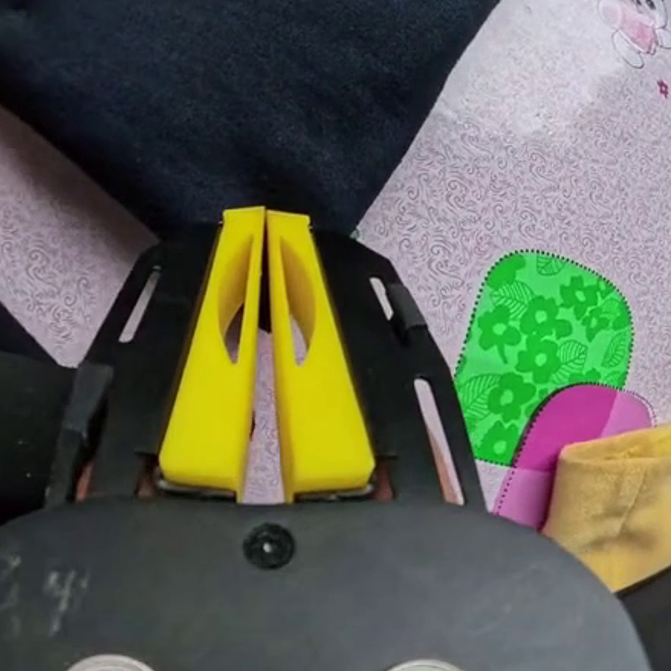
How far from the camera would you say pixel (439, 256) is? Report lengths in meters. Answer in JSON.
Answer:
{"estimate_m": 0.258}
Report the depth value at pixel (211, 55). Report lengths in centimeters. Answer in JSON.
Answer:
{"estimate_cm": 16.8}
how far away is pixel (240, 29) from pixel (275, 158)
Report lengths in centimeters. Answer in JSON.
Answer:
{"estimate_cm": 7.2}
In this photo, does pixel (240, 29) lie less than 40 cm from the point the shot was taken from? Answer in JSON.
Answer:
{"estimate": true}
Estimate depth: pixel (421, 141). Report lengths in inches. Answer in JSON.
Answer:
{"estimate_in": 9.8}
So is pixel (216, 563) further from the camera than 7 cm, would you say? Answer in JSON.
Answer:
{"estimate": false}
